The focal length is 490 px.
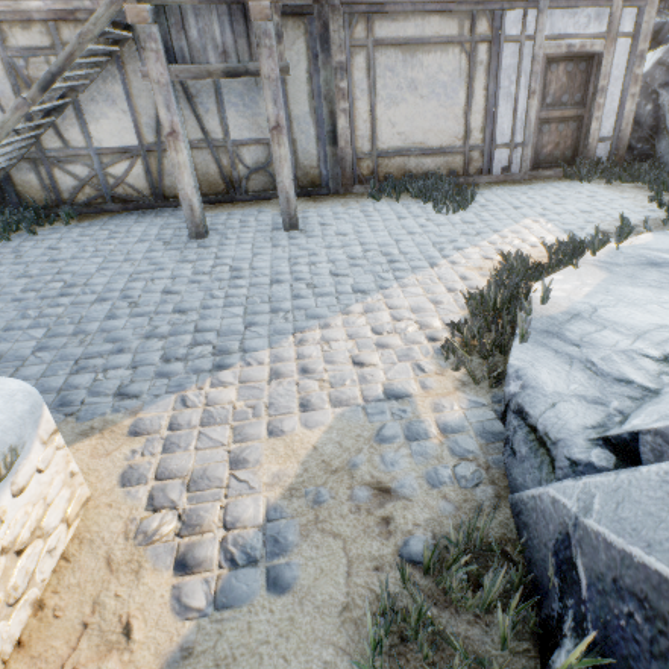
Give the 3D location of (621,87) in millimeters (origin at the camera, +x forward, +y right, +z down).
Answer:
(8707, 5474, -4705)

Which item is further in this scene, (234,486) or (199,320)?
(199,320)

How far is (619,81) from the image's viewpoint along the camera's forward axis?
865 cm

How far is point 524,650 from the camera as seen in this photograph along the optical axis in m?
2.20

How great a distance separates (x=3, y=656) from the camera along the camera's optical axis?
2.49m

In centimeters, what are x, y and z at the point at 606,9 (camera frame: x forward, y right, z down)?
(806, 478, -569)

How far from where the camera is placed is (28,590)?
2693 millimetres

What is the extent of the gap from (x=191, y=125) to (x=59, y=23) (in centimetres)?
212

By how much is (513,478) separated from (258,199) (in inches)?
295

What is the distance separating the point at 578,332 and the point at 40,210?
353 inches

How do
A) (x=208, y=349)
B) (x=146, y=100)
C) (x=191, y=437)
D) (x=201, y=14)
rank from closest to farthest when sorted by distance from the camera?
(x=191, y=437), (x=208, y=349), (x=201, y=14), (x=146, y=100)

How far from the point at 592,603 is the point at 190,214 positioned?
6.94 meters

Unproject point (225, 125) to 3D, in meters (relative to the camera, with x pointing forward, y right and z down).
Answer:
(8.52, -1.79, -3.54)

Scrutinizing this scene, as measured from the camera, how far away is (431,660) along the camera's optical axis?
7.11 ft

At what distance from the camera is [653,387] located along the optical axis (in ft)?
9.50

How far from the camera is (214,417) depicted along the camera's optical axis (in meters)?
3.92

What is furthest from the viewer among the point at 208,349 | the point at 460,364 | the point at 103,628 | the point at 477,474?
the point at 208,349

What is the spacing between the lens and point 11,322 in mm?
5662

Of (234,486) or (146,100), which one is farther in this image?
(146,100)

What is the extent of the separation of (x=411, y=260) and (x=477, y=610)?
4.75 meters

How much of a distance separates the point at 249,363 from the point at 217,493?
1508mm

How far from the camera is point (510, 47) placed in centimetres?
826

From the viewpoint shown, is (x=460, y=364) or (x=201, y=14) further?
(x=201, y=14)
